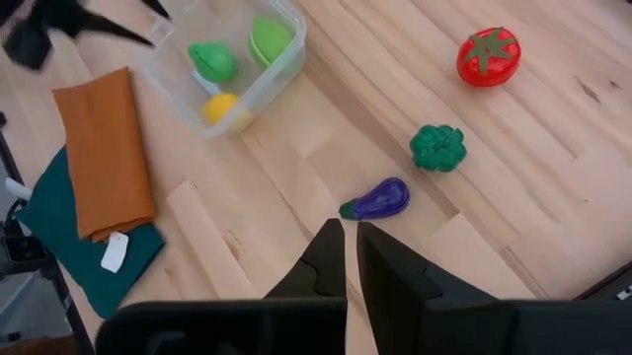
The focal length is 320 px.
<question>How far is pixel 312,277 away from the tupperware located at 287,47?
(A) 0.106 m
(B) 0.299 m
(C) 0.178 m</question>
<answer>(B)</answer>
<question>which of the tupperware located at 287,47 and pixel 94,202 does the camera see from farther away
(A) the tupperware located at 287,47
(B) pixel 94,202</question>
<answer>(B)</answer>
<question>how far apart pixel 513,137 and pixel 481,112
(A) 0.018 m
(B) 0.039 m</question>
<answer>(B)</answer>
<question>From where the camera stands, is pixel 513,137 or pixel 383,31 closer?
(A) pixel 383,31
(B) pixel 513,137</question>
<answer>(B)</answer>
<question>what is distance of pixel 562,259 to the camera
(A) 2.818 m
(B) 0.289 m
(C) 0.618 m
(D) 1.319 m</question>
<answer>(B)</answer>
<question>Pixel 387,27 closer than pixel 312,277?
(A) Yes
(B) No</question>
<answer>(B)</answer>
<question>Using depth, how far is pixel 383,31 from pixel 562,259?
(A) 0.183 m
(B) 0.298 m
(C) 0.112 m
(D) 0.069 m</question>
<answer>(B)</answer>
